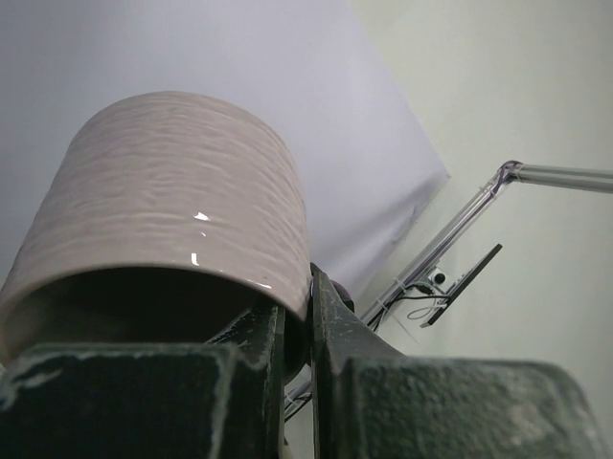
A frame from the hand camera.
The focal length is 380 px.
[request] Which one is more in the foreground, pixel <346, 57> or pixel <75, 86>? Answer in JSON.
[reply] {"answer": "pixel <75, 86>"}
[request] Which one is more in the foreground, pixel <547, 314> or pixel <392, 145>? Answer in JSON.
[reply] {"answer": "pixel <392, 145>"}
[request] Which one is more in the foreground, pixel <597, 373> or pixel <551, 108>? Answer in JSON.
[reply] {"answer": "pixel <551, 108>"}
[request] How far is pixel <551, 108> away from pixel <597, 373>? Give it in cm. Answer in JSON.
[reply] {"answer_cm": 107.1}
